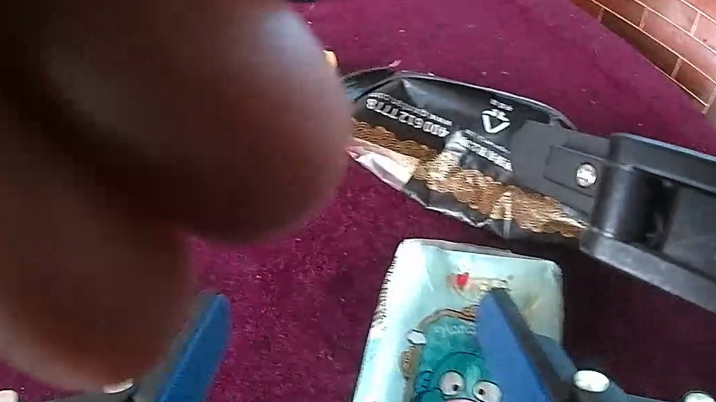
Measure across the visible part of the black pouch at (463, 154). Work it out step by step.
True size ≈ 4.9 cm
Endpoints: (450, 214), (479, 87)
Apparent size = sqrt((479 - 450)^2 + (214 - 87)^2) = 130 px
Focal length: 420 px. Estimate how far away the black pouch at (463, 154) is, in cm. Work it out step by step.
Distance from the camera = focal length * true size / apparent size = 420 * 4.9 / 130 = 15.8 cm
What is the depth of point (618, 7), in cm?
65.2
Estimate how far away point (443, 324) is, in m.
0.111
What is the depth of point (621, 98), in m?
0.203
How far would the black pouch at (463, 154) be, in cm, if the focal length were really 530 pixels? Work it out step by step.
Distance from the camera = focal length * true size / apparent size = 530 * 4.9 / 130 = 20.0 cm
